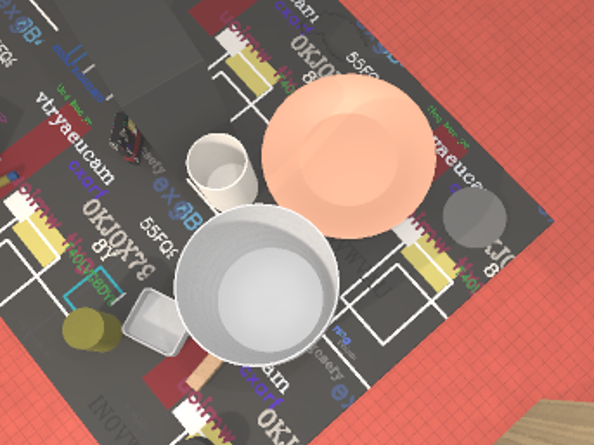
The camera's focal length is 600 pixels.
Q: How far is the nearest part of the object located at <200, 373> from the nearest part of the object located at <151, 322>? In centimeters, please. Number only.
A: 3.4
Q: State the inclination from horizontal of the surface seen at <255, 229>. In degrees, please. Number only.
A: 79
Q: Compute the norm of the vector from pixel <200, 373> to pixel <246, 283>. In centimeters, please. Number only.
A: 13.2
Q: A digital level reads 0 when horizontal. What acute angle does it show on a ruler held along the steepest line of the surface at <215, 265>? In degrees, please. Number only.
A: 73
